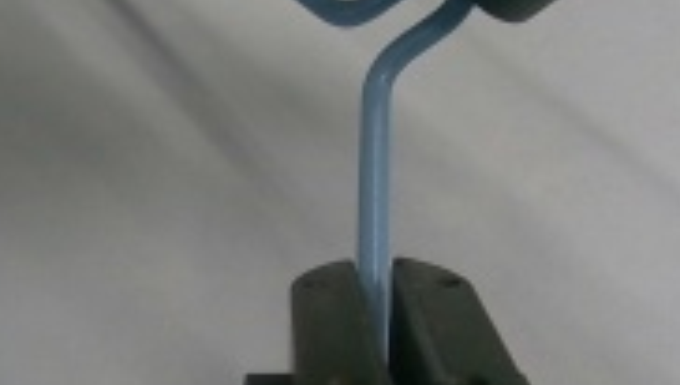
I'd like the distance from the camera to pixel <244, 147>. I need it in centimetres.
17.6 centimeters
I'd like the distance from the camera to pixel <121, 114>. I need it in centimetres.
18.0 centimeters
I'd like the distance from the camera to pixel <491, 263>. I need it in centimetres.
16.4 centimeters
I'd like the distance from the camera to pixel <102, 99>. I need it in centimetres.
18.1 centimeters
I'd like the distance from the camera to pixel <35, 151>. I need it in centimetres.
17.4 centimeters
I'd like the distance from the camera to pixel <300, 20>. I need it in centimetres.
19.4 centimeters
